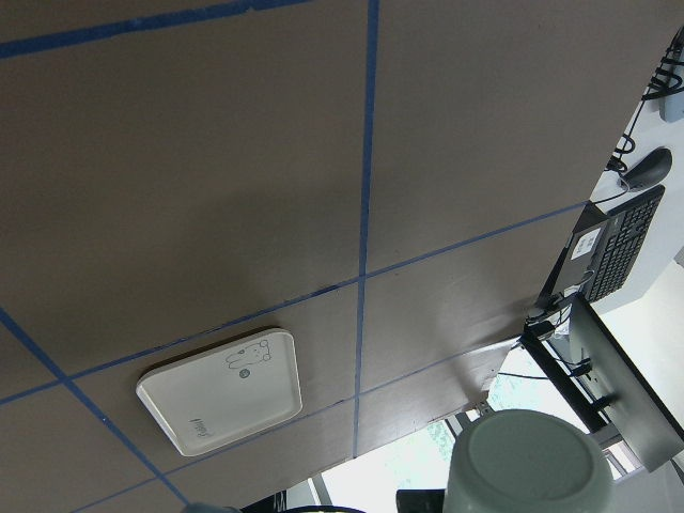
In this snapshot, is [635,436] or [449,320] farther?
[635,436]

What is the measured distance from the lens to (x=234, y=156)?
46.7cm

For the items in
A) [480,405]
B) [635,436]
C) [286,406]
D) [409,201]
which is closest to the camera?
[409,201]

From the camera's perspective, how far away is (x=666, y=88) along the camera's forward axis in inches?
29.21

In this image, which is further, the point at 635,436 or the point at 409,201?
the point at 635,436

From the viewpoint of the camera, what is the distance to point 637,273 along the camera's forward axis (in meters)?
1.442

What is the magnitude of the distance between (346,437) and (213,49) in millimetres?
978

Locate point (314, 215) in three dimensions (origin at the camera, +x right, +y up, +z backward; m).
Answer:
(-0.031, 0.050, -0.568)

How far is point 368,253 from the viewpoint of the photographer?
66.5cm

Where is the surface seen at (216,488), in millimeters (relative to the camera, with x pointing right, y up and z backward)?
(-273, -501, -1076)

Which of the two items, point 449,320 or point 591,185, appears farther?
point 449,320

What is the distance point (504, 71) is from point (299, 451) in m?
0.899

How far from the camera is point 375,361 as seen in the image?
922 millimetres

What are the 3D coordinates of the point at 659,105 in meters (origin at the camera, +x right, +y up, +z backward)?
(0.545, 0.263, -0.846)

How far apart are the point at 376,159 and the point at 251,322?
285mm

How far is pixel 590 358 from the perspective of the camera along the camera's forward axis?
109.1 centimetres

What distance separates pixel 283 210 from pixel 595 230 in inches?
28.19

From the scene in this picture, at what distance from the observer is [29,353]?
54.9 cm

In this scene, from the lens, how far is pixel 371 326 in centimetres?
81.5

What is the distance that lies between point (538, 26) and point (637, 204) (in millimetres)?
745

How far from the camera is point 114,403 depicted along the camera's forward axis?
2.251 ft

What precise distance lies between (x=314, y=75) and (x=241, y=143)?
0.092 m

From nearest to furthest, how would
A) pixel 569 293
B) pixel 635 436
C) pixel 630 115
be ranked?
pixel 630 115 < pixel 635 436 < pixel 569 293
